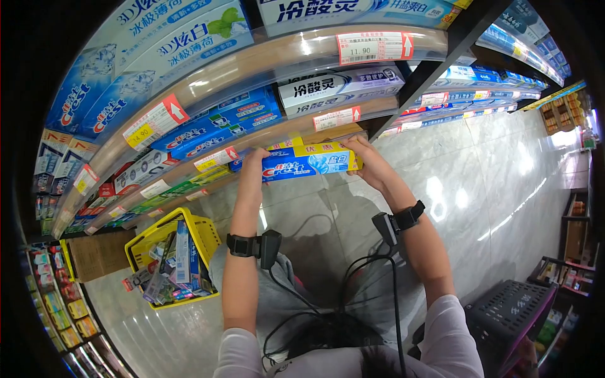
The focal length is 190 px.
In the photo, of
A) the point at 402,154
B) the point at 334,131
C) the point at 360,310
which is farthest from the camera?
the point at 402,154

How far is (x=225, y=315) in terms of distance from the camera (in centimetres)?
27.9

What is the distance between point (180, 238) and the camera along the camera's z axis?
1.658ft

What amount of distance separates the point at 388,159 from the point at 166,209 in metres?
0.880

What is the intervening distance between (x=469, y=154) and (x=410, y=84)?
69.8 centimetres

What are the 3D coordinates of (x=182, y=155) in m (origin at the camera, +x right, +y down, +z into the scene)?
(-0.237, -0.071, 0.304)

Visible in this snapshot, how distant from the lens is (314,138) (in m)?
0.574

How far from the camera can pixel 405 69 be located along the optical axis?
0.915 ft

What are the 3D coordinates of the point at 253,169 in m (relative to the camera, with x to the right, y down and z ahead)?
(-0.095, -0.041, 0.321)

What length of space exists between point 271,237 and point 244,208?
0.067 m

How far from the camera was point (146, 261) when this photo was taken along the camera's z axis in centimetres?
55.2

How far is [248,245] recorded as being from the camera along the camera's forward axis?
0.311 meters

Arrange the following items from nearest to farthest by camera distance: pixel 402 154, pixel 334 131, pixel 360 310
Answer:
pixel 360 310 < pixel 334 131 < pixel 402 154

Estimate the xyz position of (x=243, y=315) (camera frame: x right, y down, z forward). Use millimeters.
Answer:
(-116, 215, 278)

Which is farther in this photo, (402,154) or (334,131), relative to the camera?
(402,154)

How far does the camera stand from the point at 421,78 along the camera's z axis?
244 mm

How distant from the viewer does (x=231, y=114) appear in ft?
0.828

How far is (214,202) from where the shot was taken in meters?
0.681

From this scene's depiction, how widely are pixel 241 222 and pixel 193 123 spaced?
0.588 ft

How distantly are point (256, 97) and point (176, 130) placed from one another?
0.138 m

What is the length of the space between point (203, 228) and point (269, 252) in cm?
37.8

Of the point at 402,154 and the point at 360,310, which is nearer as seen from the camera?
the point at 360,310
